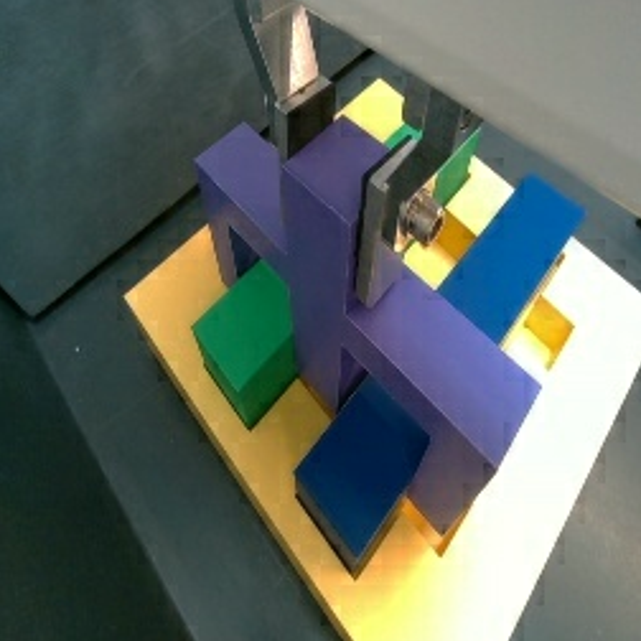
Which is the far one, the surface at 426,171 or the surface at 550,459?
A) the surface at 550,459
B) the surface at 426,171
A
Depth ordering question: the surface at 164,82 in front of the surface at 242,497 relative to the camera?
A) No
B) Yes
A
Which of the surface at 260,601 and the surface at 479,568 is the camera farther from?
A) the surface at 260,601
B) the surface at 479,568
A
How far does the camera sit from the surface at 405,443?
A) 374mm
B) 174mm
B
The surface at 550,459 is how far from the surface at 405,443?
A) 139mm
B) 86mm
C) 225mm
B
